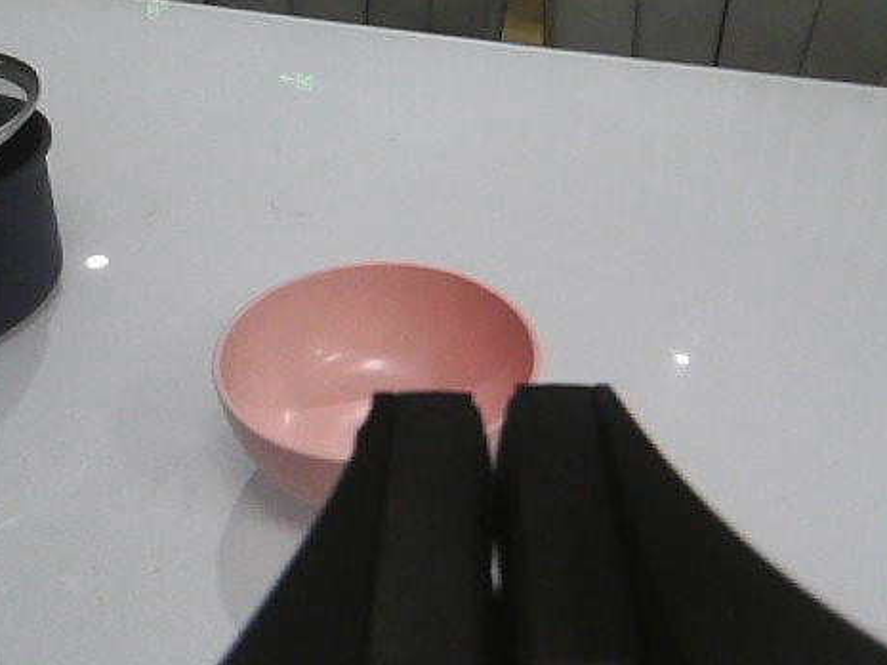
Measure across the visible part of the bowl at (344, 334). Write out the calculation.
Actual span ≈ 13.1 cm
Edge pixels: (230, 417), (522, 317)
Apparent span = √((522 - 230)² + (417 - 317)²) = 309 px
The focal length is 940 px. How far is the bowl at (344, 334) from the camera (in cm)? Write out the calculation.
Depth = focal length · actual span / apparent span = 940 · 13.1 / 309 = 39.9 cm
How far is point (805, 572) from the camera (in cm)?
37.1
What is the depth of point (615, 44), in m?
1.289
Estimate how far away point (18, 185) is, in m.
0.450
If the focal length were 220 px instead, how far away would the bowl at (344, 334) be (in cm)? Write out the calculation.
Depth = focal length · actual span / apparent span = 220 · 13.1 / 309 = 9.3 cm
